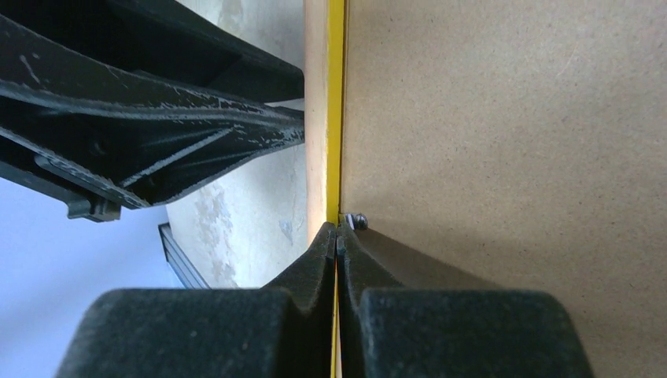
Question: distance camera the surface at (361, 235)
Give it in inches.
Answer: 5.5 inches

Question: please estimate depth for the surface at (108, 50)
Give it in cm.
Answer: 13.1 centimeters

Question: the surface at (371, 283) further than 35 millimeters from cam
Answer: Yes

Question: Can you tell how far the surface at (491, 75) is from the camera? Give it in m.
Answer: 0.087 meters

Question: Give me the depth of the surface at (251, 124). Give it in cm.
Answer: 13.4 centimeters

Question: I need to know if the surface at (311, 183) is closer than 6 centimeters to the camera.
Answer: No

